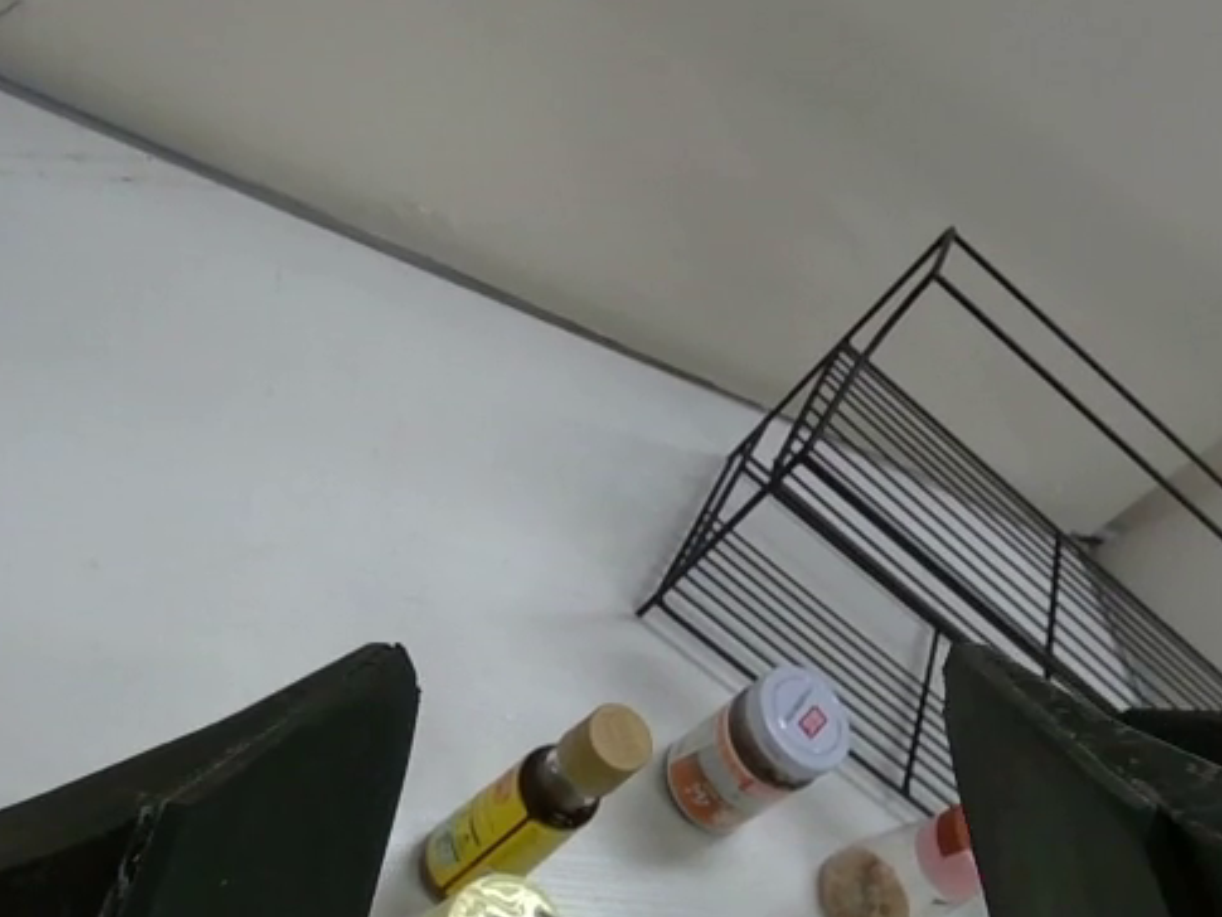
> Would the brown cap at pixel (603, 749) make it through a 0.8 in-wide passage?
nope
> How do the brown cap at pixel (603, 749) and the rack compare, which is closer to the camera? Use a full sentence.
Comparing how far the brown cap at pixel (603, 749) and the rack are from the camera, the nearer is the brown cap.
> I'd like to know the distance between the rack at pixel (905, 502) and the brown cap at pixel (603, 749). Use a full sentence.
The vector from the rack at pixel (905, 502) to the brown cap at pixel (603, 749) has a length of 22.9 in.
